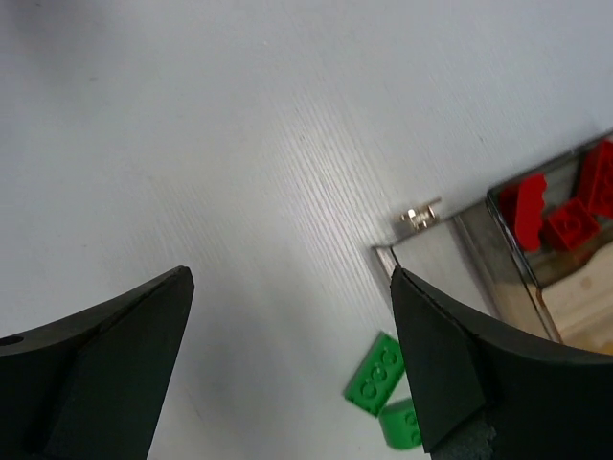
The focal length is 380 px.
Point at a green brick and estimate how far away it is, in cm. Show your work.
Position in the image: (369, 390)
Edges: (361, 364), (396, 385)
Size in the image = sqrt((396 - 361)**2 + (385 - 364)**2) = 41 px
Real size ~ 3.4 cm
Depth = focal length * real size / size in the image = 380 * 3.4 / 41 = 31.5 cm
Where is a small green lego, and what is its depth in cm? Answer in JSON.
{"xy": [397, 419], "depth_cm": 30.3}
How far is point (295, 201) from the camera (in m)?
0.32
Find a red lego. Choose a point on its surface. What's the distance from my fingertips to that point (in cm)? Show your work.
Where the fingertips would meet: at (290, 277), depth ~ 14.9 cm
Red lego: at (571, 225), depth ~ 30.5 cm
Forward = object depth - fingertip depth = 30.5 - 14.9 = 15.6 cm
Right of the fingertips ~ 22.4 cm
Down from the fingertips ~ -2.5 cm
Total distance = sqrt(forward**2 + right**2 + down**2) = sqrt(15.6**2 + 22.4**2 + (-2.5)**2) = 27.4 cm
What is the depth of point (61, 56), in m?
0.32
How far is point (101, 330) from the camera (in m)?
0.09
